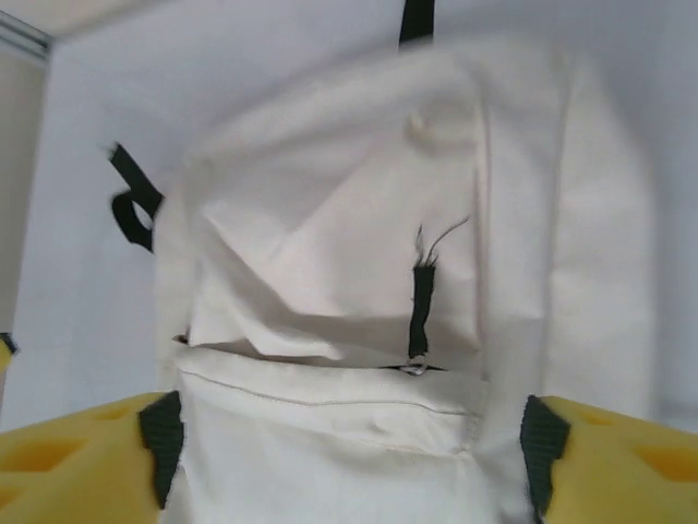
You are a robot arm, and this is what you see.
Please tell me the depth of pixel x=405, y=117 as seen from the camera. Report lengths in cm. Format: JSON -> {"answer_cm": 23.1}
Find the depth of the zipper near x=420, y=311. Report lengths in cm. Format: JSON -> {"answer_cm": 20.9}
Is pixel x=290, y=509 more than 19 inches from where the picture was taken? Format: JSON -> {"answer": false}
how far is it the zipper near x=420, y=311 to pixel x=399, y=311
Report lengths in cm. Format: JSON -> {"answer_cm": 1.1}
